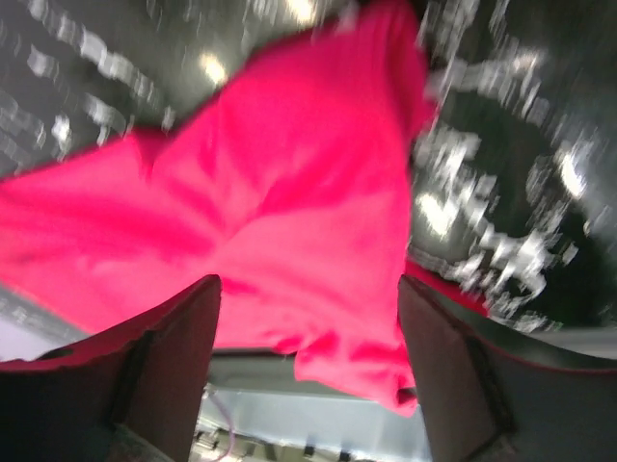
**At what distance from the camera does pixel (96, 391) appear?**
Approximately 6.5 cm.

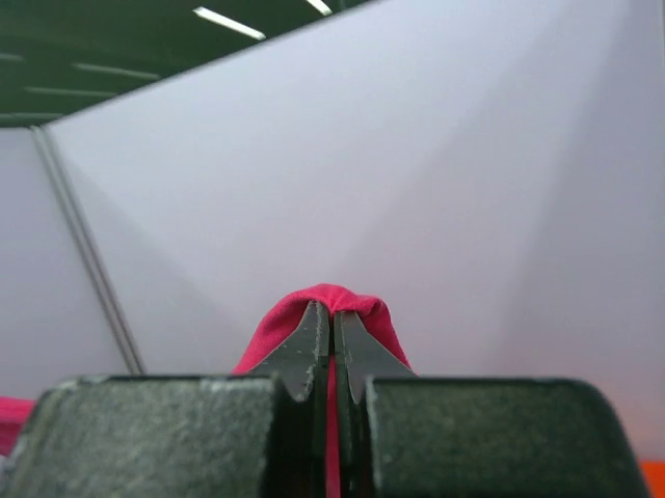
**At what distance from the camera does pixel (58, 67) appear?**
Approximately 303.5 cm.

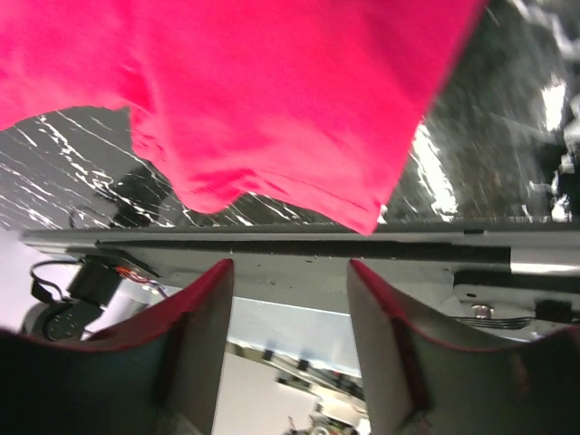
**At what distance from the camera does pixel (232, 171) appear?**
Approximately 18.2 cm.

